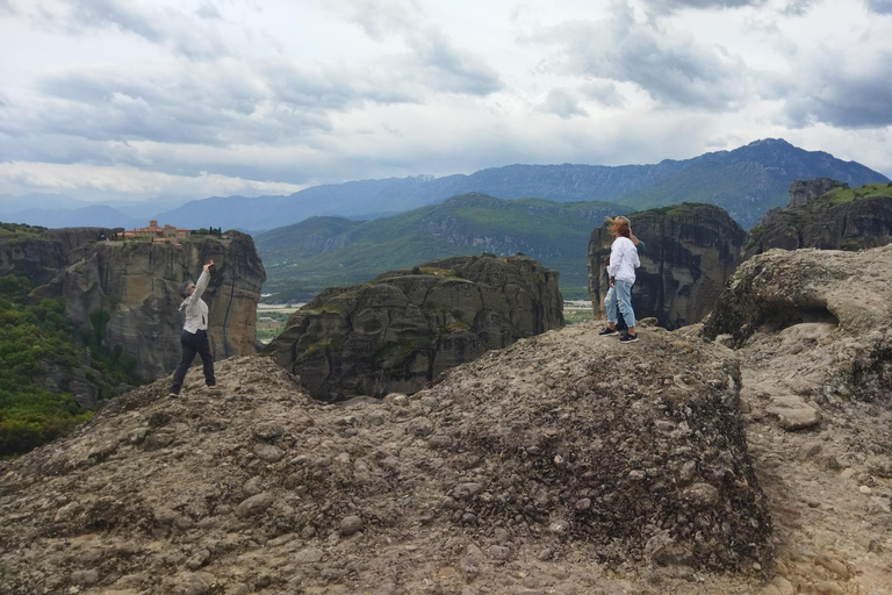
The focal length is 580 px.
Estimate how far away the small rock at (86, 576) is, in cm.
786.3
